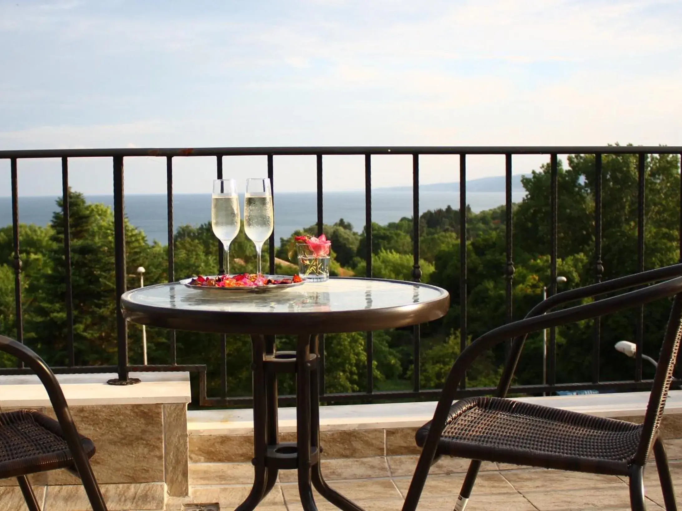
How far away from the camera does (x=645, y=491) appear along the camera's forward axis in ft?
7.93

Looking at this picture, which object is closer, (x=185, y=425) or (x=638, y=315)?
(x=185, y=425)

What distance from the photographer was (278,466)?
172 cm

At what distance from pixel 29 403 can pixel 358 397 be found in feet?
3.70

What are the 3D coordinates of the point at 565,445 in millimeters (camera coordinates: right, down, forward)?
(436, 368, 1471)

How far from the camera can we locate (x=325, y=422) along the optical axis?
2597 mm

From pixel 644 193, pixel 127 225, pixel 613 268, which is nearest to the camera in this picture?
pixel 644 193

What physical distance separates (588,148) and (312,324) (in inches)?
67.2

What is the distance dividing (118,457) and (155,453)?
4.5 inches

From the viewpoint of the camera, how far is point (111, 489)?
2.32 metres

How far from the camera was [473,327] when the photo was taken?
34413 millimetres

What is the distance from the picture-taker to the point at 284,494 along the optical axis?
2.39 meters

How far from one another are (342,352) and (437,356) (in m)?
5.22

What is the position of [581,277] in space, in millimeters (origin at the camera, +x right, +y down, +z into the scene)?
(10028, 911, 31680)

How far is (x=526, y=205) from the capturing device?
33.3 metres

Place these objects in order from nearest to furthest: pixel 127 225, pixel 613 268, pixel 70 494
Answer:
pixel 70 494 → pixel 613 268 → pixel 127 225

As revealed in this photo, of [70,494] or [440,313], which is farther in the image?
[70,494]

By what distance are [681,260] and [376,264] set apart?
4172 cm

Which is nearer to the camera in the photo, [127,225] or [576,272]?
[576,272]

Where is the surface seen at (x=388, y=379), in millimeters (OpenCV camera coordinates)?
(2484, 6432, 39263)

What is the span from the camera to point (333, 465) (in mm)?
2580

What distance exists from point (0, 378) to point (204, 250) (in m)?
40.7

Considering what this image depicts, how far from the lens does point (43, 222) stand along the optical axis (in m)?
42.8
